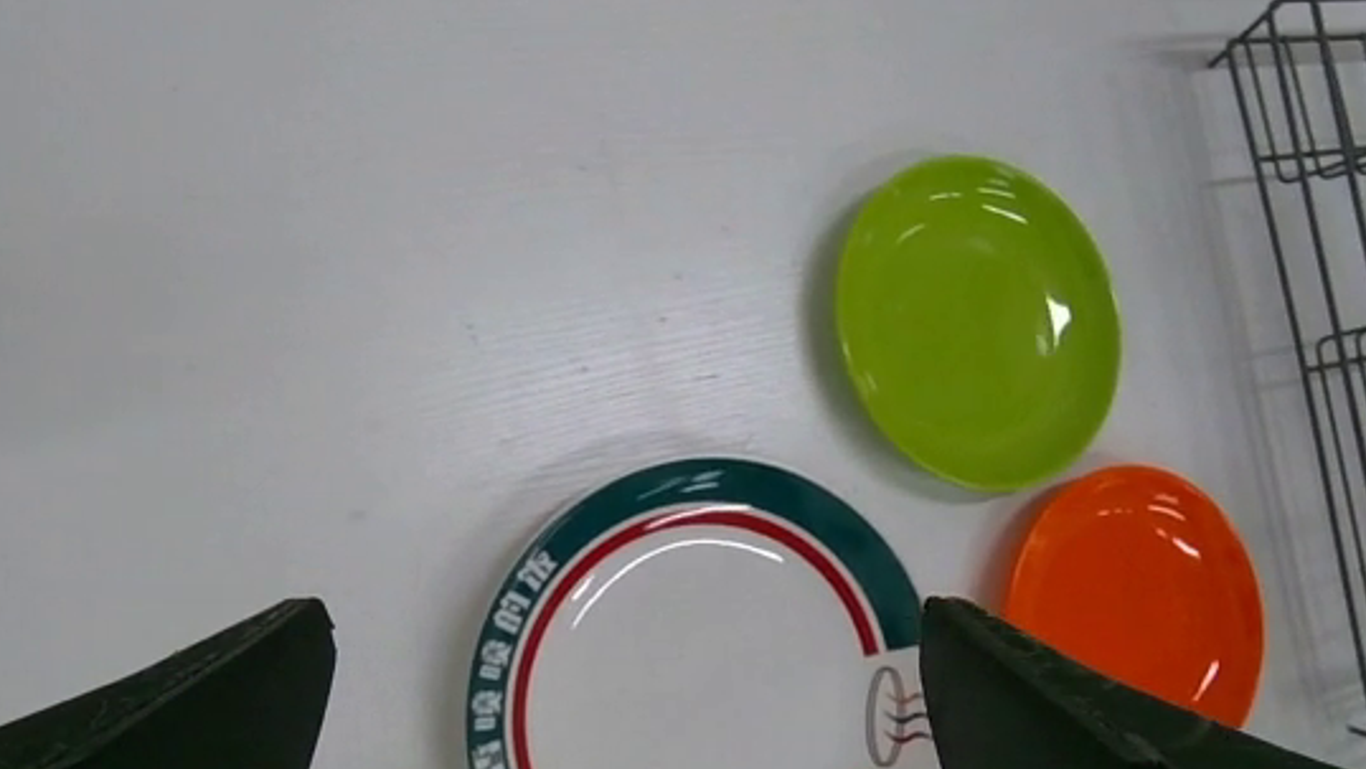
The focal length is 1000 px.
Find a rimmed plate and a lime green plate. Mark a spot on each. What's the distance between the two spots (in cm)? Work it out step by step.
Rimmed plate: at (696, 739), depth ≈ 39.5 cm
Lime green plate: at (981, 333), depth ≈ 45.0 cm
Difference across the image ≈ 21.6 cm
Depth difference = 45.0 - 39.5 = 5.5 cm
Distance = √(difference across the image² + depth difference²) = √(21.6² + 5.5²) = 22.3 cm
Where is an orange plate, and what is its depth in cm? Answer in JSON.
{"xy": [1133, 574], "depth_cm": 46.5}
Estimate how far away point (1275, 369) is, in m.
0.516
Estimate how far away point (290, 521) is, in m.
0.352
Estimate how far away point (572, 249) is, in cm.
39.5
